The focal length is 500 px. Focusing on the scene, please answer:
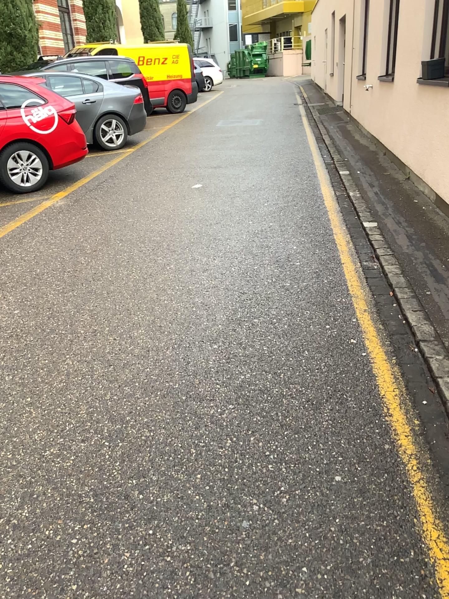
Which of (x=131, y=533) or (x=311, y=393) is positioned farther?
(x=311, y=393)

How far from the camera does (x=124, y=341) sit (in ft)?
9.62

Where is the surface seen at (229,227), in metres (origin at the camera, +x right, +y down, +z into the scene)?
(0.05, -0.64, 4.80)

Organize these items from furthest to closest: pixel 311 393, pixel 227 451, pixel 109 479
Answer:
pixel 311 393 → pixel 227 451 → pixel 109 479

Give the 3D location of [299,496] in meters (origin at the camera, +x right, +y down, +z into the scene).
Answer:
(0.28, 0.76, 1.86)

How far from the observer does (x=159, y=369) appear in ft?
8.73

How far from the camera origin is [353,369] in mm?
2596

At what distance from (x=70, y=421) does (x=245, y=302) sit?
147 cm

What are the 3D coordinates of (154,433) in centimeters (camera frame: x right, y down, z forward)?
(-31, 62, 221)

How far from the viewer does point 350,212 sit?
195 inches

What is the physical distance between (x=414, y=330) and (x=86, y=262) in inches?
102

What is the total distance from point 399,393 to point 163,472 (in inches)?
46.9

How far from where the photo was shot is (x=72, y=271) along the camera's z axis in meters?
3.93

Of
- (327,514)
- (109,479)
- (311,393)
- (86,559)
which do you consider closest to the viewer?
(86,559)

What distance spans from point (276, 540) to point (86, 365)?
1.45m

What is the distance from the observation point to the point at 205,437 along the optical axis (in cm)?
218

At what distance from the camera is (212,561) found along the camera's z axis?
1.64m

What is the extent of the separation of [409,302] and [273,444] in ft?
5.20

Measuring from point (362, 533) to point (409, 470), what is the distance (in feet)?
1.22

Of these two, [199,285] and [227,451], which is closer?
[227,451]

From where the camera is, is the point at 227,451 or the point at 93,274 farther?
the point at 93,274

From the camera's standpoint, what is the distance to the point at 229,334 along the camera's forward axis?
298 centimetres

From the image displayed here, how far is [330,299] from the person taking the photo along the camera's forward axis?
335cm
